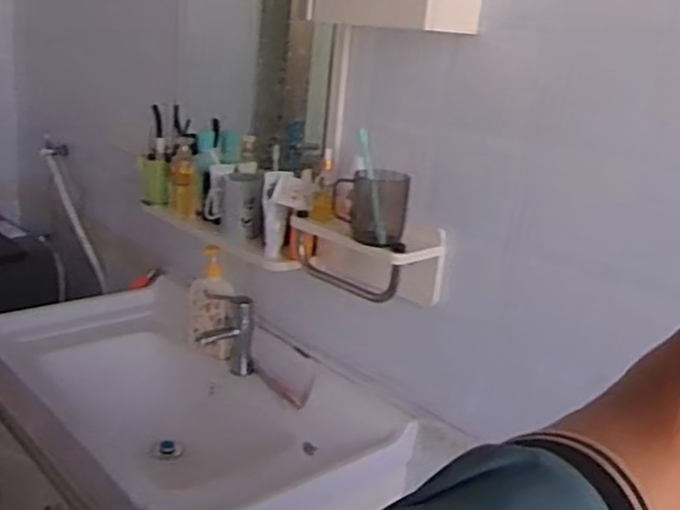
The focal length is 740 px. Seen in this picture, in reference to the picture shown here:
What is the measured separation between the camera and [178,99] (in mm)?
1552

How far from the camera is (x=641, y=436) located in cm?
28.8

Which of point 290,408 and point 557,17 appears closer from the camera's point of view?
point 557,17

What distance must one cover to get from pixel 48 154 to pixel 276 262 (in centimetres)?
106.7

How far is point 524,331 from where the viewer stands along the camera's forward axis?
1050mm

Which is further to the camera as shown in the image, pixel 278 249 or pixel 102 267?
pixel 102 267

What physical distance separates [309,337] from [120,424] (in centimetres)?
41.7

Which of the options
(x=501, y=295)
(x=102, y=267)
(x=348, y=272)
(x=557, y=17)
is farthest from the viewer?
(x=102, y=267)

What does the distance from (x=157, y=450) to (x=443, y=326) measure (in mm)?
595

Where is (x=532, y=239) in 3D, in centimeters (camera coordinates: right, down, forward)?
(26.3, -2.1, 102.8)

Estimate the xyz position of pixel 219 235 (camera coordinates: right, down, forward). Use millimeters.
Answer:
(-232, -38, 1408)

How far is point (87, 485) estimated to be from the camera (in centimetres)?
141.8

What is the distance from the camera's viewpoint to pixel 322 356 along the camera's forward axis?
132.5 centimetres

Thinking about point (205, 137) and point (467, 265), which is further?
point (205, 137)

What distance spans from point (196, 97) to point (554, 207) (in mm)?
867

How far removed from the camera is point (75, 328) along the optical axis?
60.66 inches

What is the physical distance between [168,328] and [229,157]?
383 millimetres

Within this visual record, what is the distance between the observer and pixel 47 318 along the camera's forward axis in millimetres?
1551

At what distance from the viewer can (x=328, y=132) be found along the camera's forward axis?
1217 millimetres

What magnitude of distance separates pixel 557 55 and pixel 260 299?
69.6 cm

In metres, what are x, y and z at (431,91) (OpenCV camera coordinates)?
(0.130, -0.234, 1.068)

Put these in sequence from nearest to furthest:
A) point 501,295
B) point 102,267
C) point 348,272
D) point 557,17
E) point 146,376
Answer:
point 557,17
point 501,295
point 348,272
point 146,376
point 102,267

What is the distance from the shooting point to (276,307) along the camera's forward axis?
1.378m
